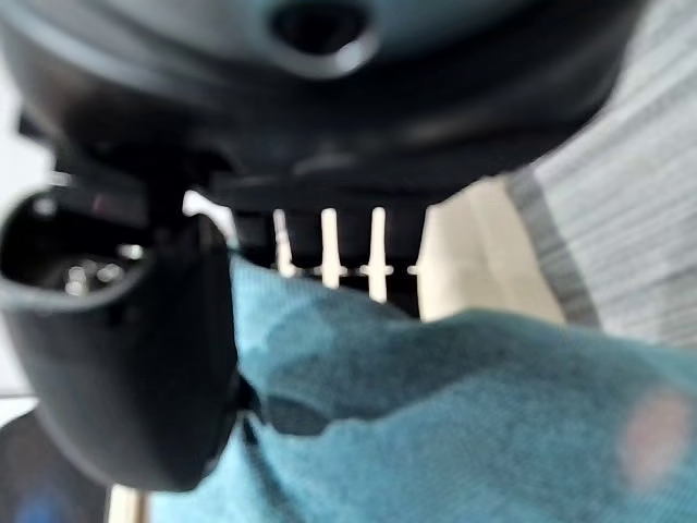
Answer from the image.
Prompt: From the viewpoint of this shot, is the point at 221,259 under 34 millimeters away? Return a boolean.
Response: false

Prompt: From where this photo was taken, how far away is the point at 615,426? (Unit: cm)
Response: 8.4 centimeters

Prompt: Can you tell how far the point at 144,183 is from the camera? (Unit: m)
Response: 0.060 meters

